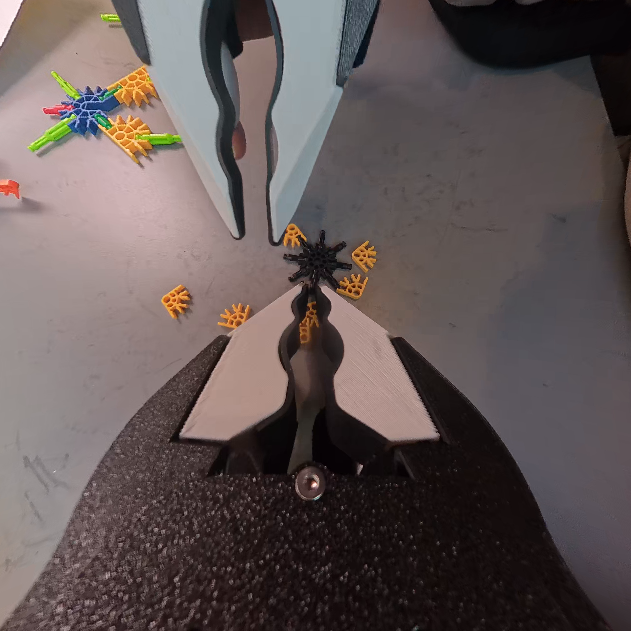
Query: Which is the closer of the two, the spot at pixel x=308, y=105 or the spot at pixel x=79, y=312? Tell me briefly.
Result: That would be the spot at pixel x=308, y=105.
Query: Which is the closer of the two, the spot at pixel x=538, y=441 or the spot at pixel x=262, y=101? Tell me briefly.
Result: That would be the spot at pixel x=538, y=441.
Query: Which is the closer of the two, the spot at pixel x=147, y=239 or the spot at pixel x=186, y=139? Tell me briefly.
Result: That would be the spot at pixel x=186, y=139.
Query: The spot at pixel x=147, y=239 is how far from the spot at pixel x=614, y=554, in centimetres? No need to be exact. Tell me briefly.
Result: Around 29 cm.
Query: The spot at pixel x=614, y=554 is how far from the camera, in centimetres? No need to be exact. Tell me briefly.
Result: Around 12 cm.
